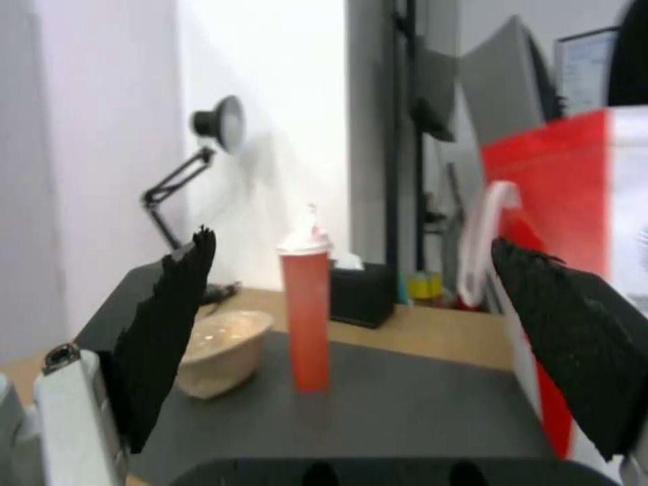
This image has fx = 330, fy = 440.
> Need depth of point <13, 98> from the camera. I need it in centimeters. No need to be exact.
98
> quick check: point <290, 366> or point <466, 86> closer to cam?
point <290, 366>
> From the camera, how far is point <129, 73>? I need it in centimeters. No need to be exact.
117
> Identify the one closer to the camera: point <280, 129> or point <491, 63>.
point <280, 129>
